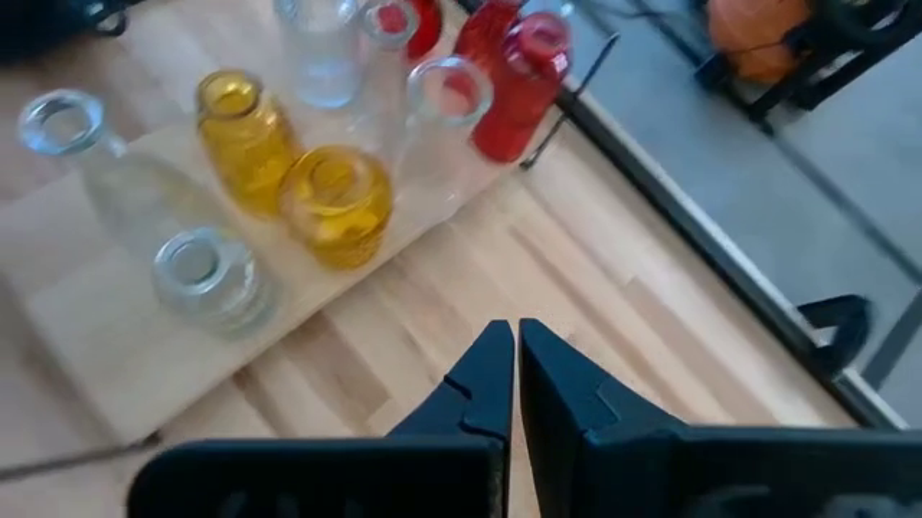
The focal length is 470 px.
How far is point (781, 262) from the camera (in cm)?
157.2
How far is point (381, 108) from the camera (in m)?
0.383
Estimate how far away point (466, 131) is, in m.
0.280
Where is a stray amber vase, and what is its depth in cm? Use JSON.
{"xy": [251, 143], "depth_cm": 29.2}
